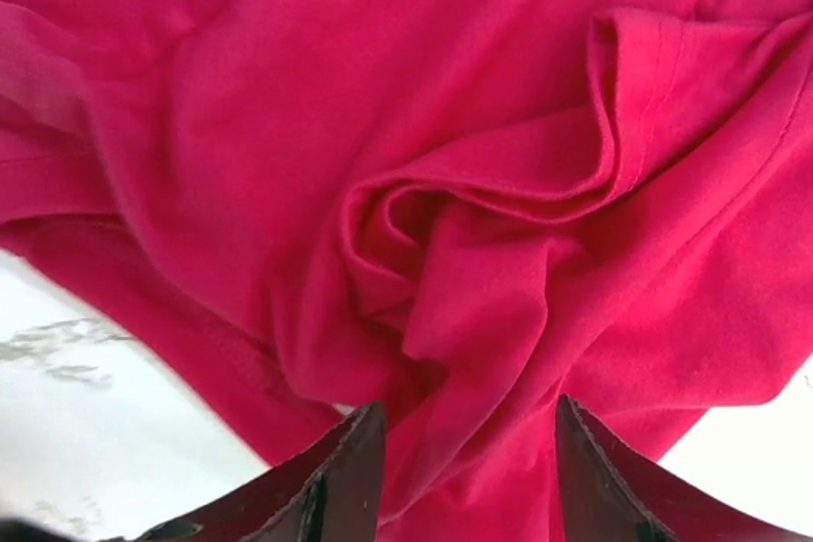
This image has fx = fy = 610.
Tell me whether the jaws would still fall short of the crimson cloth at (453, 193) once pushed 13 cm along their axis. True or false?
false
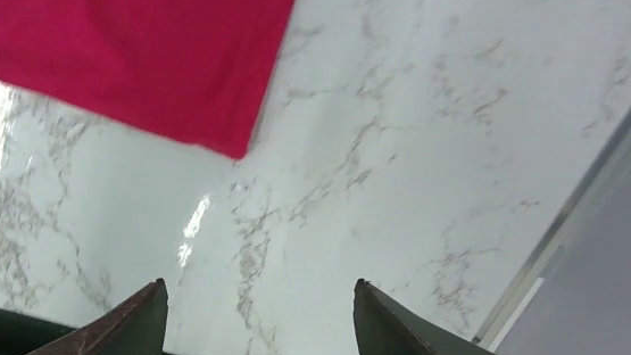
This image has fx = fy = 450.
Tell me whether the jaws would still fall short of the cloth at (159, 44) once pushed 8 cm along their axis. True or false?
true
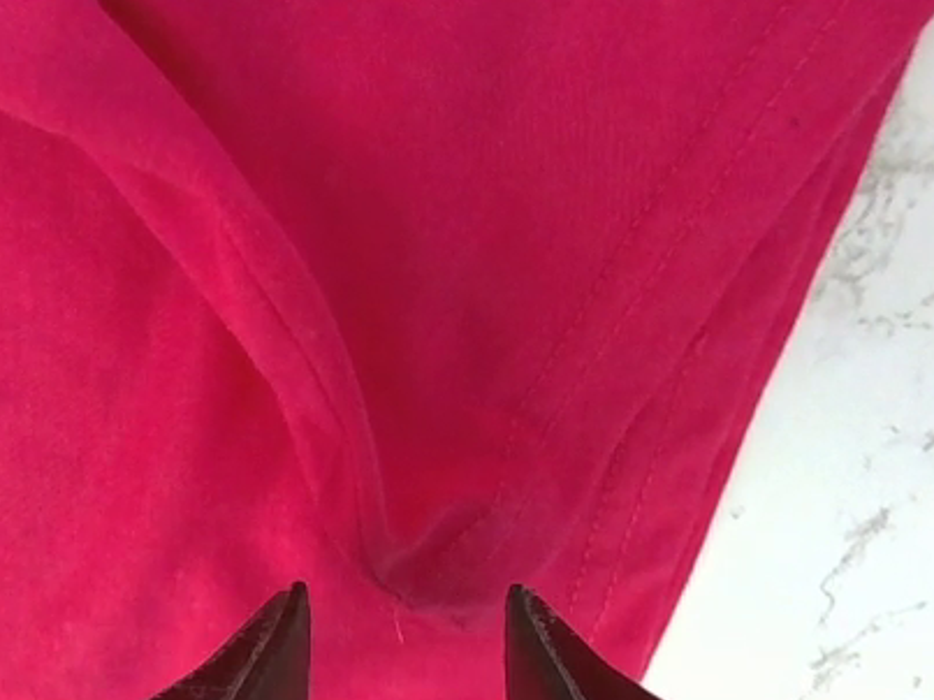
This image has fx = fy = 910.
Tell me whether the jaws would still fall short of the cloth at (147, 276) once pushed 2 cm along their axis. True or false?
true
